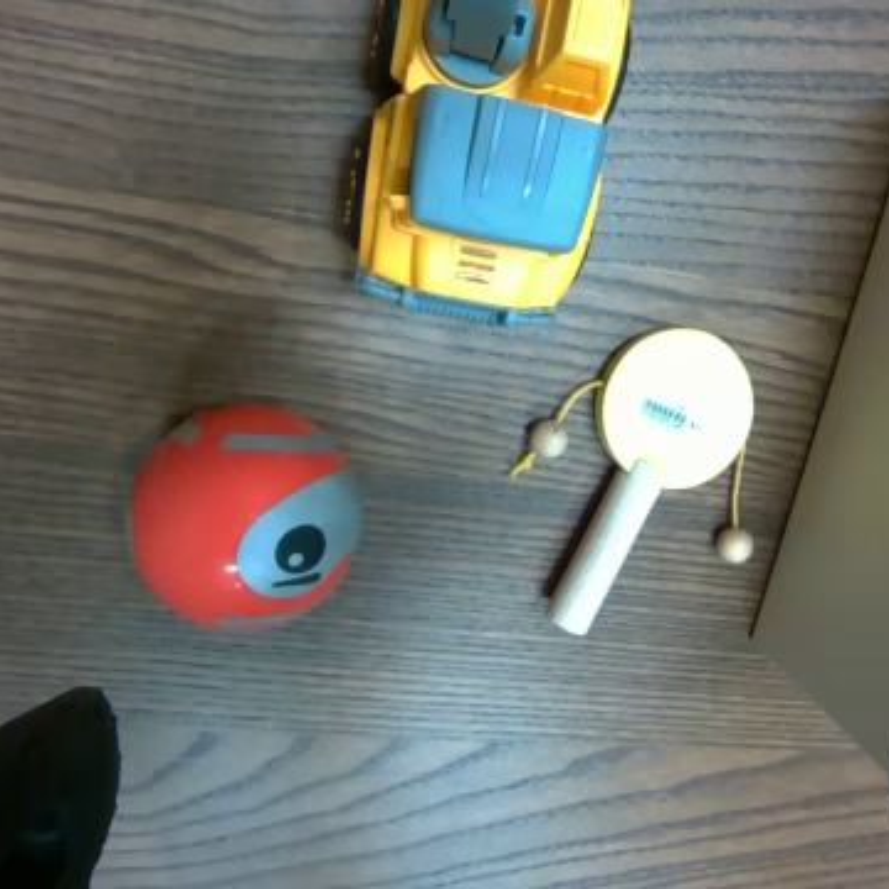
[request] Sweeping your eyes left to right across the picture, which one do you see second, the pale yellow disc toy at pixel 675,403 or the red ball at pixel 248,502?
[reply] the pale yellow disc toy
[request] If the camera pans right, does the red ball at pixel 248,502 leave the frame earlier or later than whatever is at the centre right now?
[reply] earlier
[request] Would turning the camera to the left make the pale yellow disc toy at pixel 675,403 drift toward the edge of the frame?
[reply] yes
